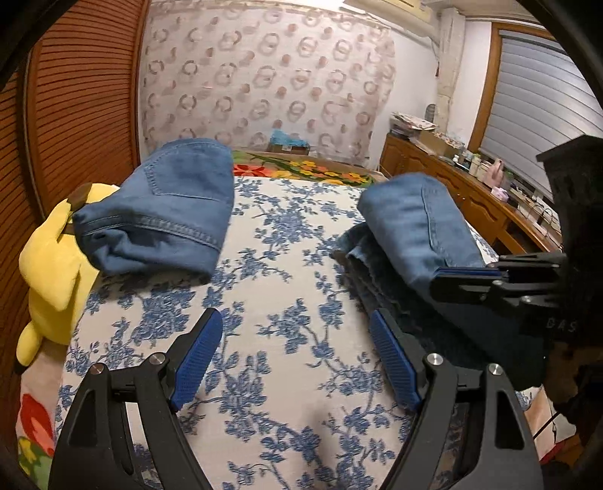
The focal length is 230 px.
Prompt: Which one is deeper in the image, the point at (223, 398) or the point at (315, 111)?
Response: the point at (315, 111)

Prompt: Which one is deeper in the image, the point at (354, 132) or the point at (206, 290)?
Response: the point at (354, 132)

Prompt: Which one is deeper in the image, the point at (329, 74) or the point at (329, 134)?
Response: the point at (329, 134)

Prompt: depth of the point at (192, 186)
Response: 0.3 m

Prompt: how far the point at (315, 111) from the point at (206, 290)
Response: 2.0 m

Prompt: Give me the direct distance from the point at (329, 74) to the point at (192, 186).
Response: 2.0 m

